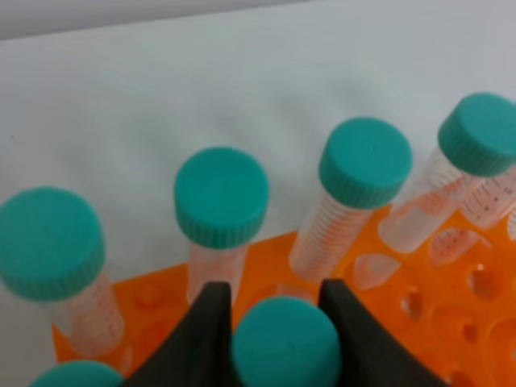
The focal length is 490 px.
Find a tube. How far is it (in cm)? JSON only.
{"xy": [285, 343], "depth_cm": 9.3}
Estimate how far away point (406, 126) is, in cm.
28.9
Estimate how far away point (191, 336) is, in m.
0.093
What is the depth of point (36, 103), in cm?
25.8
